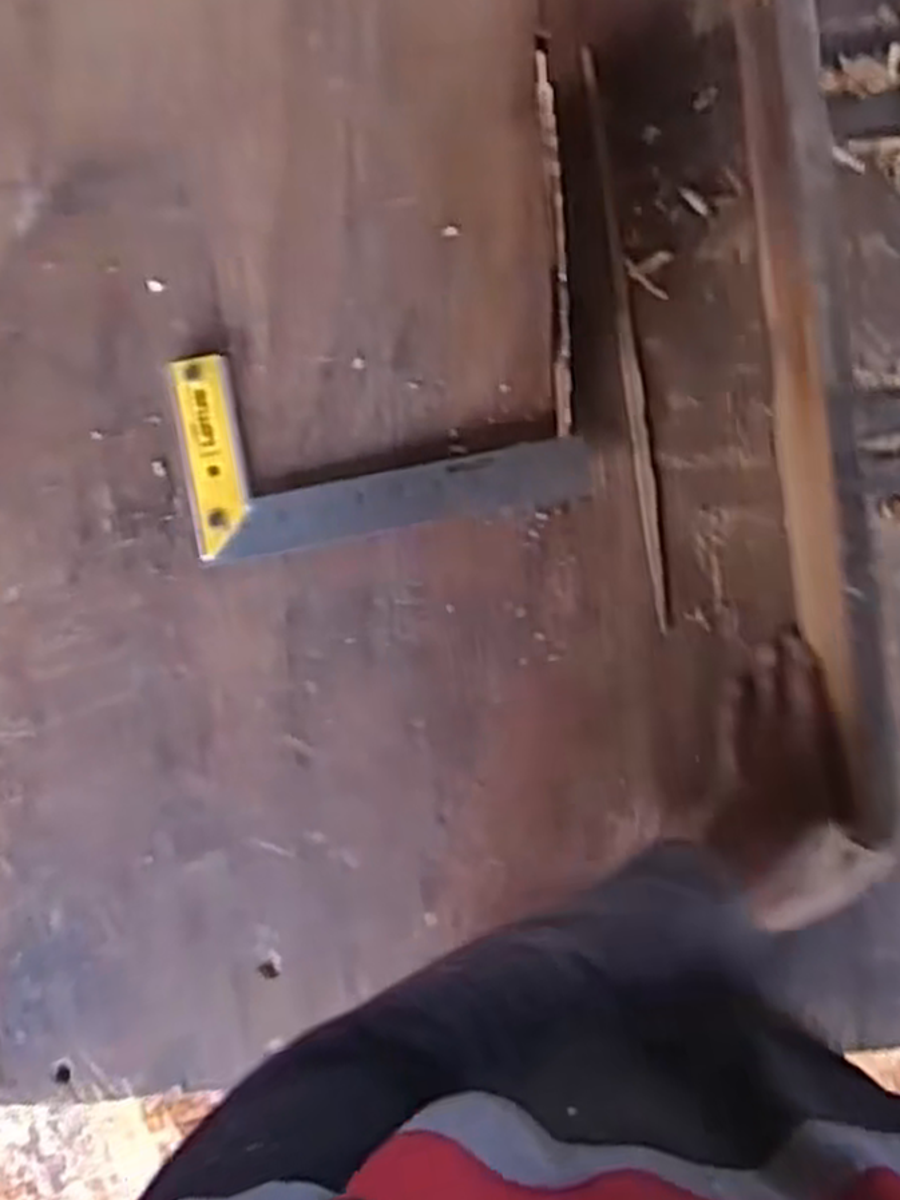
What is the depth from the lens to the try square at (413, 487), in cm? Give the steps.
Edge pixels: (192, 513), (589, 447)
Real size across the line of sight: about 26.0 cm
Size in the image = sqrt((589 - 192)^2 + (513 - 447)^2) = 402 px
Focal length: about 1030 px
Distance = focal length * real size / size in the image = 1030 * 26.0 / 402 = 66.6 cm
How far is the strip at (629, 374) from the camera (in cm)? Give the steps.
Edge pixels: (589, 45), (666, 633)
Real size across the line of sight: about 38.7 cm
Size in the image = sqrt((666 - 589)^2 + (633 - 45)^2) = 593 px
Distance = focal length * real size / size in the image = 1030 * 38.7 / 593 = 67.2 cm
